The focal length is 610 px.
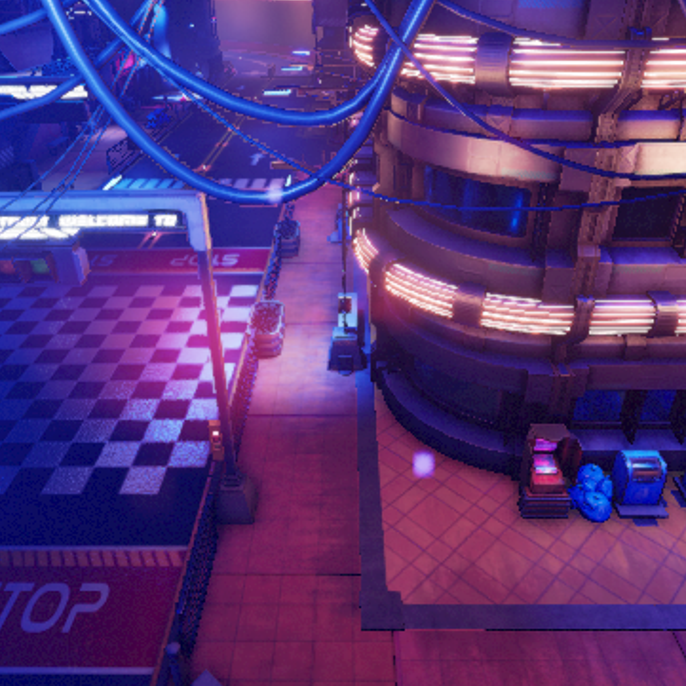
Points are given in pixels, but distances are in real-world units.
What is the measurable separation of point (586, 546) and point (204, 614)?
7.73 metres

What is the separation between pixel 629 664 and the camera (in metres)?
10.8

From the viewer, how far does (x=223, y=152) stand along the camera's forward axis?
41172mm

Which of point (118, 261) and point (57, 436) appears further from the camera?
point (118, 261)

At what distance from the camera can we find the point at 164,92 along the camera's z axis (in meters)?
62.5

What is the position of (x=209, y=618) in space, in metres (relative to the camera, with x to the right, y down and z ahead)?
(-2.46, 5.04, 11.52)

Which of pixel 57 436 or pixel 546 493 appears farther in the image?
pixel 57 436

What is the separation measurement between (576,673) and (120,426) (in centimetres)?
1200

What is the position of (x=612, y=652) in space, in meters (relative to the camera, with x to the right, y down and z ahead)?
(4.68, 5.33, 10.93)

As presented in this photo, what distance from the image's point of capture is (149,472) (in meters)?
15.0

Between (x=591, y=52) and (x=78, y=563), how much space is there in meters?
13.5

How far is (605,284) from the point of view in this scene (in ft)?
39.1

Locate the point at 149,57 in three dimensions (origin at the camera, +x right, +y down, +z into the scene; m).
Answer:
(-2.35, -3.47, 7.16)

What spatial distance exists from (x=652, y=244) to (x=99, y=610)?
13.0 meters

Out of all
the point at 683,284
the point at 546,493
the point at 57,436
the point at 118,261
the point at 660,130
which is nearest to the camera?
the point at 660,130

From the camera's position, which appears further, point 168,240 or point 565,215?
point 168,240

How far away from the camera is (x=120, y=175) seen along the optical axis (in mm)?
36261

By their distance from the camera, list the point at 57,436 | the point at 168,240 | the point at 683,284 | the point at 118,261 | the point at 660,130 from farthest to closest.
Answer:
1. the point at 168,240
2. the point at 118,261
3. the point at 57,436
4. the point at 683,284
5. the point at 660,130

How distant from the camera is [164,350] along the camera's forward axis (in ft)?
64.6

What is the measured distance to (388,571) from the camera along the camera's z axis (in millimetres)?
12351

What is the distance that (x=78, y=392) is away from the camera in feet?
58.4

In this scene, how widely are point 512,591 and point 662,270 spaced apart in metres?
6.86

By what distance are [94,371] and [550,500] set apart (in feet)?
44.3
